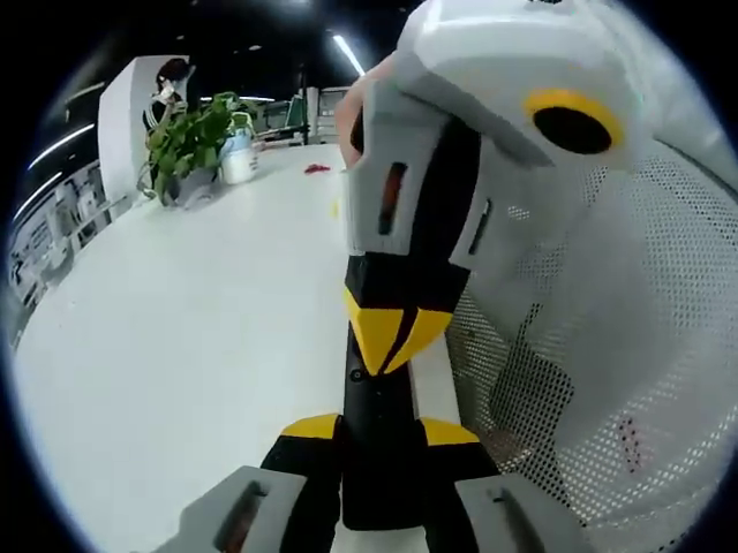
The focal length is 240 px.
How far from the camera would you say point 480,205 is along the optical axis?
0.092 m

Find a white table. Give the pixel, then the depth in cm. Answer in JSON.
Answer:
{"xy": [174, 334], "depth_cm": 15.6}

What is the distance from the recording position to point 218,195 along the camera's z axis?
46.5 centimetres

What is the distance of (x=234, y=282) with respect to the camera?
0.214m

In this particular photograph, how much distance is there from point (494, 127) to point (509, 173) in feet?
0.089

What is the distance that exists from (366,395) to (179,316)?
0.640 ft

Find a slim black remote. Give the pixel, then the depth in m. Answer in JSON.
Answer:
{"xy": [376, 399], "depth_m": 0.121}

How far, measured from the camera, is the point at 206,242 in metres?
0.280

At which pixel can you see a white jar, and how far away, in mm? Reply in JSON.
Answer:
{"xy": [239, 161], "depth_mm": 480}

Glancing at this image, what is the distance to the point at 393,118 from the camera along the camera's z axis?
0.206 feet

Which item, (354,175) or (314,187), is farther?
(314,187)

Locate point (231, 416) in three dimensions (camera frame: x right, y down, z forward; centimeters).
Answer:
(-9.4, 7.5, 11.7)

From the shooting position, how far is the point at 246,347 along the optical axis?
159mm

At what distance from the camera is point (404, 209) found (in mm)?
82

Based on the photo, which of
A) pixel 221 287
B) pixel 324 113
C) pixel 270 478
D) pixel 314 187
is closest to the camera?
pixel 270 478

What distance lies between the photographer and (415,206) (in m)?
0.083

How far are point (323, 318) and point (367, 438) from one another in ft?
0.349

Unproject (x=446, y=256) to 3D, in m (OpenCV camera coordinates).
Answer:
(0.027, -0.017, 0.099)

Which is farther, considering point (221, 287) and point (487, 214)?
point (221, 287)

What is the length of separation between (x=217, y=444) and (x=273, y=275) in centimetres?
16.6

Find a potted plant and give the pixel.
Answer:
(190, 127)
